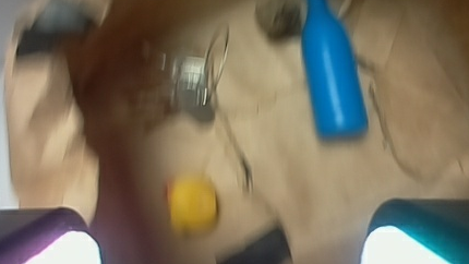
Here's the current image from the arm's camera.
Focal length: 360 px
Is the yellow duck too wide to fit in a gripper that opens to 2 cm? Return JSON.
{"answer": true}
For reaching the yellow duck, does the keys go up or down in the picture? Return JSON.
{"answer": "down"}
